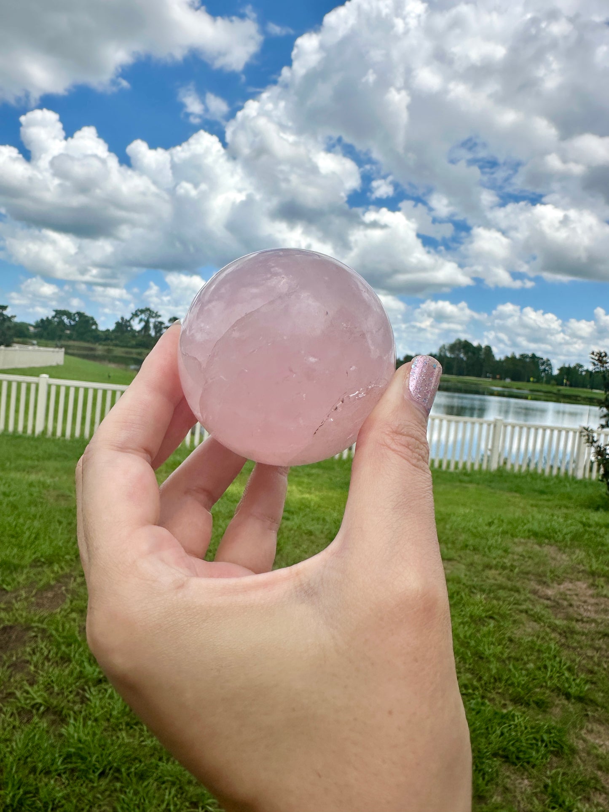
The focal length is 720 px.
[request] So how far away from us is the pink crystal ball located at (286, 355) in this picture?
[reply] Looks like 0.201 metres.
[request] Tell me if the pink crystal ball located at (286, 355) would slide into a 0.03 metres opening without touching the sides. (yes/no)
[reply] No.
